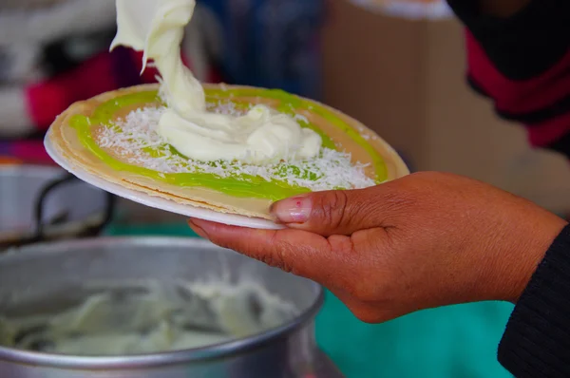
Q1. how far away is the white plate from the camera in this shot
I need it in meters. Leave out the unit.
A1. 0.396

